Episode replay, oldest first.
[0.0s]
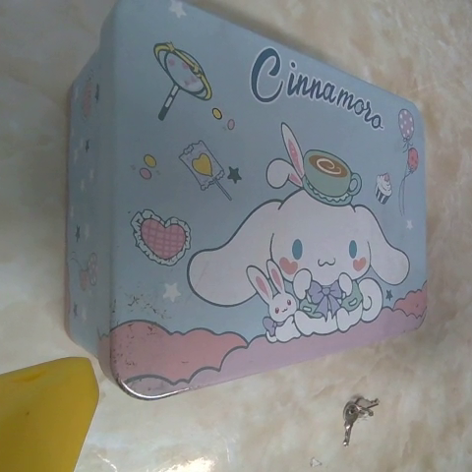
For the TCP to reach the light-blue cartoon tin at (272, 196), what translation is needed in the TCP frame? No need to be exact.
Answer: Left 6 mm, up 21 mm, forward 73 mm.
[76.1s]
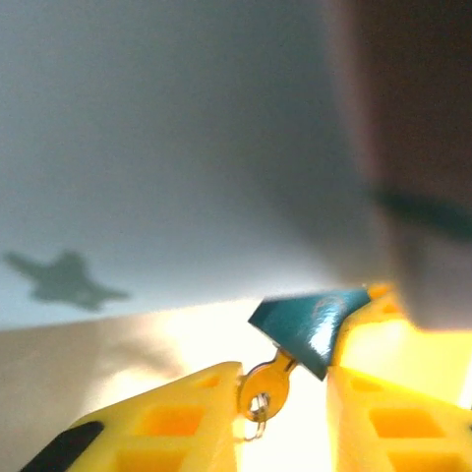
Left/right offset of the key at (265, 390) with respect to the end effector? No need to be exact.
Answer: Left 5 mm.
